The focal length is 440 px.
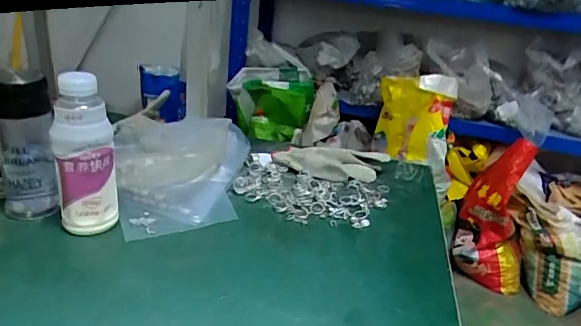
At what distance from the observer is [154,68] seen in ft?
6.927

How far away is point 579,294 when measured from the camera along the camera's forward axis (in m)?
1.614

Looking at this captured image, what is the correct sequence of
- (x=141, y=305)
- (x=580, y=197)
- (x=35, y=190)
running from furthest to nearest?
1. (x=580, y=197)
2. (x=35, y=190)
3. (x=141, y=305)

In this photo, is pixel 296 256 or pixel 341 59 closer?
pixel 296 256

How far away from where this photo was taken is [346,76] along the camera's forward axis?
1.966 m

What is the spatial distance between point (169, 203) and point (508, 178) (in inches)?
52.44

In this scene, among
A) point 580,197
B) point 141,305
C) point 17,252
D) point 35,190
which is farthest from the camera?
point 580,197

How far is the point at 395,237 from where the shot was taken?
0.621 metres

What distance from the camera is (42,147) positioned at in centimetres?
58.3

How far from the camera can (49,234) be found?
21.55 inches

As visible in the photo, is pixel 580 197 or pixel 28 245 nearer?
pixel 28 245

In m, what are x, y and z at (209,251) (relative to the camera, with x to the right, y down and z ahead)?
(-0.101, 0.110, 0.549)

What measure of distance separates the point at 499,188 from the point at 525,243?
294mm

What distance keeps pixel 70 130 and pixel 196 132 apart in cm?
22.7

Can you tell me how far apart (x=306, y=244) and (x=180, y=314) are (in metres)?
0.193

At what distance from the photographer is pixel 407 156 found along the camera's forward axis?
5.336 ft

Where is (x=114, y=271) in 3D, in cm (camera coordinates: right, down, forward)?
(-19.6, 12.0, 49.1)

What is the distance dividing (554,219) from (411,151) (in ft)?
2.003

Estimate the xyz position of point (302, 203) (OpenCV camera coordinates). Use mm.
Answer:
(19, 62, 671)

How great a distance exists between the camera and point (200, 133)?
703mm

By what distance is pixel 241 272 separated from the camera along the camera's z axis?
51.7 centimetres

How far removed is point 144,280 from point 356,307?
0.236 meters

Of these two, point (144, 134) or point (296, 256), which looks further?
point (144, 134)
